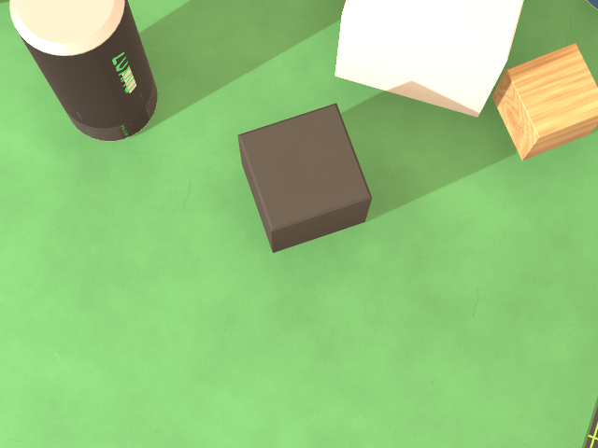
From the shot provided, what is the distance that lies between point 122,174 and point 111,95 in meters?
0.074

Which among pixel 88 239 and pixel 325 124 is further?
pixel 88 239

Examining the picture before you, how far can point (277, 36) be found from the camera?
62.4 centimetres

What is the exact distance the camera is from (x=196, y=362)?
0.578m

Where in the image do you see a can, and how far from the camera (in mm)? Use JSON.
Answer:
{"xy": [91, 63], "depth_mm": 495}

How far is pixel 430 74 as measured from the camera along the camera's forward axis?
22.60 inches

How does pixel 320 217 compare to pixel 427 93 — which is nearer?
pixel 320 217

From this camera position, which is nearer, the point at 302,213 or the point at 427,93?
the point at 302,213

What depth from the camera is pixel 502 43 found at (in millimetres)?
531

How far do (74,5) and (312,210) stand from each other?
0.156 metres

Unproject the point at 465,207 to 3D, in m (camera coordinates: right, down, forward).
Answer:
(0.095, -0.009, 0.600)

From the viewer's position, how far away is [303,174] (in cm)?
54.7

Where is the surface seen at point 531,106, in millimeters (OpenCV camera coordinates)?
(125, -63, 570)

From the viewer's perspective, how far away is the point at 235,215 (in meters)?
0.598

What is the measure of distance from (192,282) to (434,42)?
0.611 ft

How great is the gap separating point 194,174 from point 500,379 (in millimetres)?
206

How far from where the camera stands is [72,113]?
1.868 ft

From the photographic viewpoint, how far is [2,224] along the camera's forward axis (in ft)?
1.953
